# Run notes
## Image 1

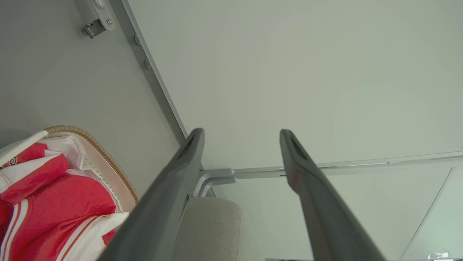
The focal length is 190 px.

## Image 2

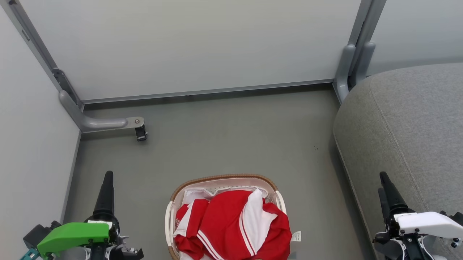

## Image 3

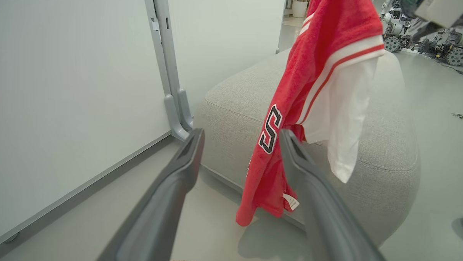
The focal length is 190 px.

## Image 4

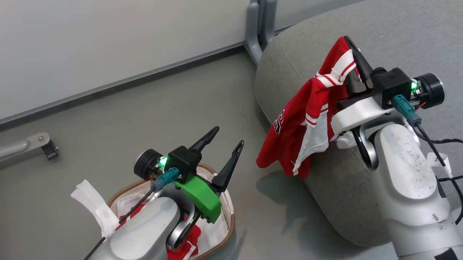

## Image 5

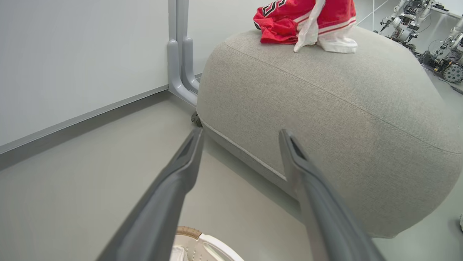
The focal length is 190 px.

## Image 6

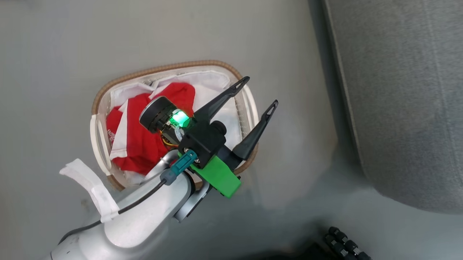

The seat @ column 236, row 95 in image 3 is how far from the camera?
Approximately 0.502 metres.
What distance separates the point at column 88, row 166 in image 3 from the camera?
0.584 metres or so.
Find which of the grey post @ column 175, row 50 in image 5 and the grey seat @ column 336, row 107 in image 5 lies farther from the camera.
The grey post sits farther back.
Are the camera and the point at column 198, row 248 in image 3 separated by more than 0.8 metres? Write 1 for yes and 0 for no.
0
